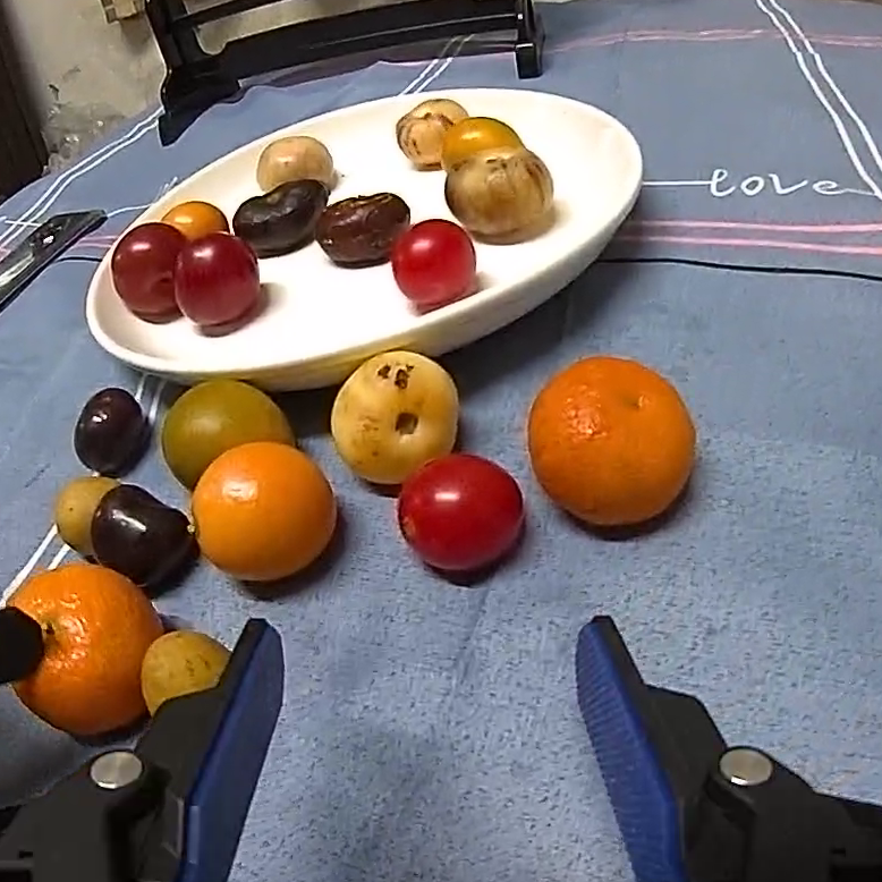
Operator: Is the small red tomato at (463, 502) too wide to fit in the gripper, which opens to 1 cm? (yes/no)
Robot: yes
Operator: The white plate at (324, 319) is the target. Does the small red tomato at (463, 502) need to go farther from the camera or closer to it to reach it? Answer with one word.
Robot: farther
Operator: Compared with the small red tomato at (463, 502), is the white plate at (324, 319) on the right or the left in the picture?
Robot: left
